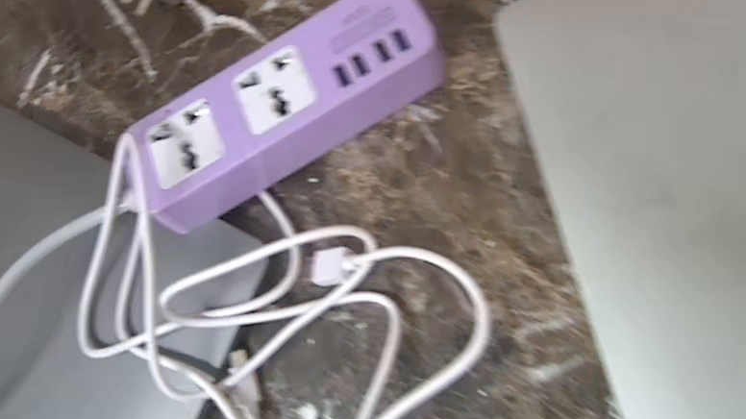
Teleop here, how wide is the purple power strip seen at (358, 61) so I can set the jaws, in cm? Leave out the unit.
5.7

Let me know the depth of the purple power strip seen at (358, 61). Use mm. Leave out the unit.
304

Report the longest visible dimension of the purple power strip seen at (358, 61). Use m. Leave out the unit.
0.154

